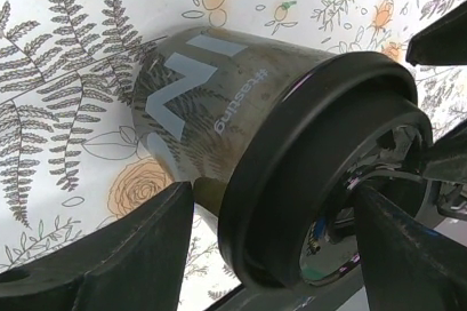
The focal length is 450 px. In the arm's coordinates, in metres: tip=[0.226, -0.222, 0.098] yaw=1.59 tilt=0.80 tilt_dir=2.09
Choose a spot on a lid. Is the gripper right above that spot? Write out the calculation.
Lid: pixel (302, 165)
Going straight down, the gripper lands at: (271, 194)
Gap right in the image ≈ -0.007 m, ignoring height (the point only appears right of the landing spot because of the viewpoint)
Gap up in the image ≈ 0.024 m
Image right, in the arm's axes = (cos(yaw), sin(yaw)) = (cos(1.59), sin(1.59)) = (-0.019, 1.000)
Image up, in the arm's axes = (-sin(yaw), cos(yaw)) = (-1.000, -0.019)
Move = gap right * image right + gap up * image up = -0.007 * (-0.019, 1.000) + 0.024 * (-1.000, -0.019) = (-0.024, -0.007) m
Goal = tip + move = (0.226, -0.222) + (-0.024, -0.007) = (0.202, -0.229) m
Distance to move = sqrt((-0.024)^2 + (-0.007)^2) = 0.025 m
Lined up (within 0.02 m)? 0.025 >= 0.02, so no
